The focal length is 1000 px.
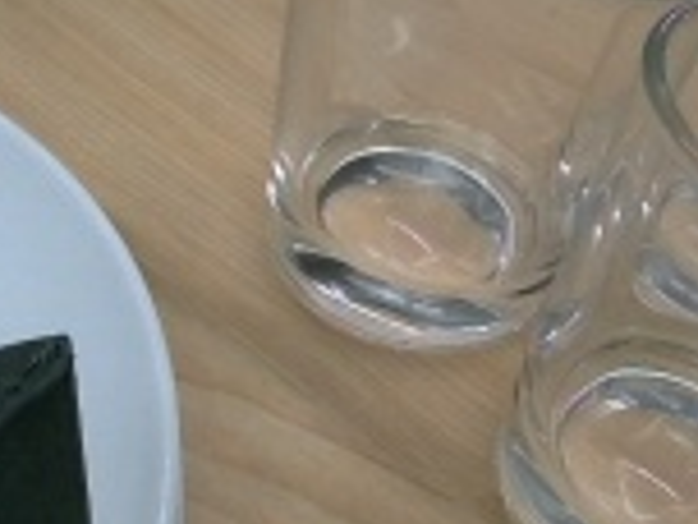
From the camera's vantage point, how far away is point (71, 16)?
26.2cm

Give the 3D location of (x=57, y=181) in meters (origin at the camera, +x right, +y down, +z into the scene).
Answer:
(-0.051, -0.014, 0.180)

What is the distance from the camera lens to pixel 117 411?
0.506 feet

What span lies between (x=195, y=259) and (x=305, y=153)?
0.039 metres

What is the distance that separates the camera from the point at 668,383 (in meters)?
0.135

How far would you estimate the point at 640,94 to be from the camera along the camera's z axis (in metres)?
0.130

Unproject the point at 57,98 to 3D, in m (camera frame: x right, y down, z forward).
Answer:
(-0.066, -0.037, 0.237)

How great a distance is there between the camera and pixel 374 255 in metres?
0.192

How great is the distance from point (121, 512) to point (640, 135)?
0.089m

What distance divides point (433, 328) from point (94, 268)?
6.7 centimetres

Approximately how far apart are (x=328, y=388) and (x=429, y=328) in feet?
0.080

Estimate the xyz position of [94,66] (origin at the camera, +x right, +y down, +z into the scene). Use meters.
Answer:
(-0.061, -0.047, 0.248)

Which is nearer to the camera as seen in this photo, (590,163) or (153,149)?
(590,163)

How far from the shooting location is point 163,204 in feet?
0.715

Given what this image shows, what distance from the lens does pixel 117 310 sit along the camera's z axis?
0.539 ft

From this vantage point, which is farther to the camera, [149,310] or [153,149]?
[153,149]

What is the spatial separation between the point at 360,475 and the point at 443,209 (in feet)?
0.164

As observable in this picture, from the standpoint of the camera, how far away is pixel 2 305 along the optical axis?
0.173 m

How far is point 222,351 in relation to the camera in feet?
0.630

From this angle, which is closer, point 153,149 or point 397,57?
point 397,57

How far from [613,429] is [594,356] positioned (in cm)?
1.2
